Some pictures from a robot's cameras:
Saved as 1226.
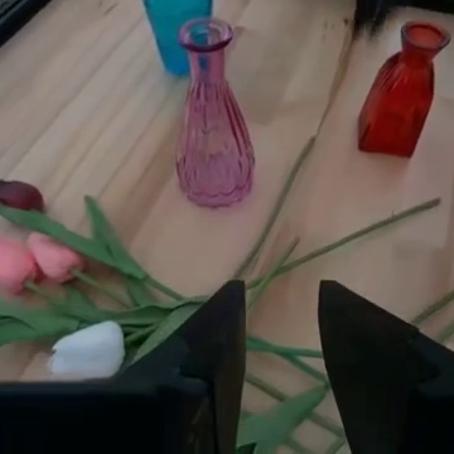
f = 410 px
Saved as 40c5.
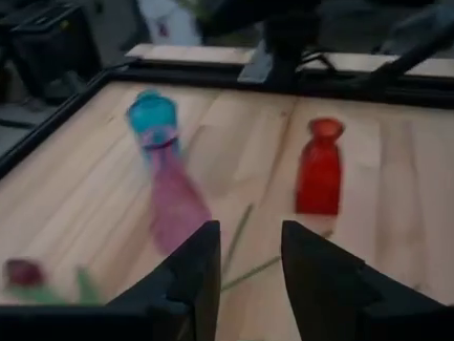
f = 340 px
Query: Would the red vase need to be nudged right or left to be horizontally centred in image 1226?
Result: left
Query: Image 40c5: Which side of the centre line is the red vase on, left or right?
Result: right
